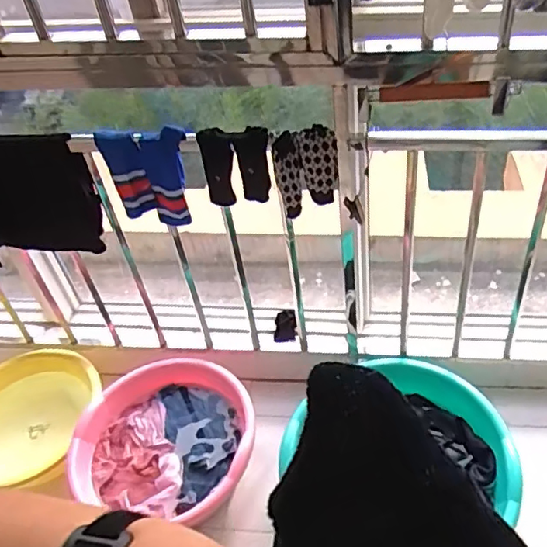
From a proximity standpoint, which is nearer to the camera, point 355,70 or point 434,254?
point 355,70

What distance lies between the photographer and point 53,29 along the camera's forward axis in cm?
100.0

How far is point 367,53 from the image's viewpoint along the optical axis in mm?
922

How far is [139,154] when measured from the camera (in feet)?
3.834

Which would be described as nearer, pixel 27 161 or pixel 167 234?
pixel 27 161

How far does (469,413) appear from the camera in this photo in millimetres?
1328

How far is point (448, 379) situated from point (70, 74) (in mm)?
1055

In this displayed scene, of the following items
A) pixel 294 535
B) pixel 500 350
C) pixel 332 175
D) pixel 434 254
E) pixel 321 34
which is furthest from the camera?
pixel 434 254

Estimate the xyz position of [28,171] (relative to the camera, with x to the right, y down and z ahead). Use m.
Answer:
(-0.496, -0.211, 1.192)

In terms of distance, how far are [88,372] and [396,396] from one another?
153.9 centimetres

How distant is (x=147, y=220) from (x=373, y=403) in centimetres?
193.7

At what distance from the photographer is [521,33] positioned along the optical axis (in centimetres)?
85.4

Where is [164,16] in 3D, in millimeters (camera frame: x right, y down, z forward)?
(-193, -457, 988)

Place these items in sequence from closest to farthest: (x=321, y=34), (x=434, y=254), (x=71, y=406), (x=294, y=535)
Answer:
1. (x=294, y=535)
2. (x=321, y=34)
3. (x=71, y=406)
4. (x=434, y=254)

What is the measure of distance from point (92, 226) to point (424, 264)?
3.533 ft

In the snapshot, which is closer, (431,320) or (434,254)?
(431,320)

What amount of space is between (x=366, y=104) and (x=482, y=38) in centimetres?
22.7

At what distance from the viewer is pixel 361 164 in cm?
110.5

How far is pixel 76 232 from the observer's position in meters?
1.290

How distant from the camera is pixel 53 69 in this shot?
1018mm

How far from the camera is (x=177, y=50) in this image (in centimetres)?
95.9

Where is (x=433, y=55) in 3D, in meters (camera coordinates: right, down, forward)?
(0.269, -0.368, 0.901)

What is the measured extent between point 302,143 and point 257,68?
16.0cm
